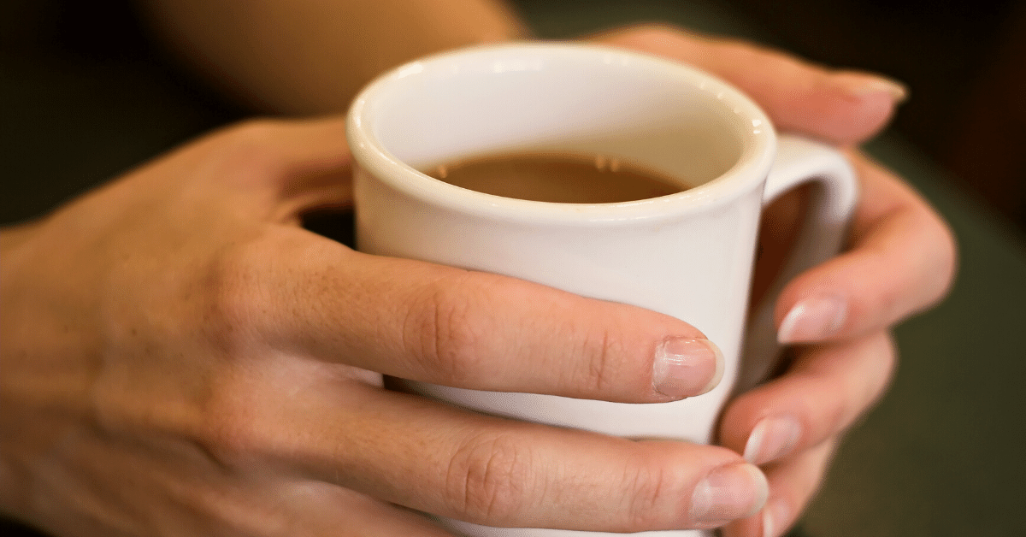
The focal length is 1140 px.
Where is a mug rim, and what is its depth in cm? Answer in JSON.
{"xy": [564, 211], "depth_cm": 18.4}
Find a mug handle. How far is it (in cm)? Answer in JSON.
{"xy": [809, 239], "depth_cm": 25.8}
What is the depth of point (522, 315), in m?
0.190
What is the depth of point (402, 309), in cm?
19.4
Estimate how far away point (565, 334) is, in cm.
19.0
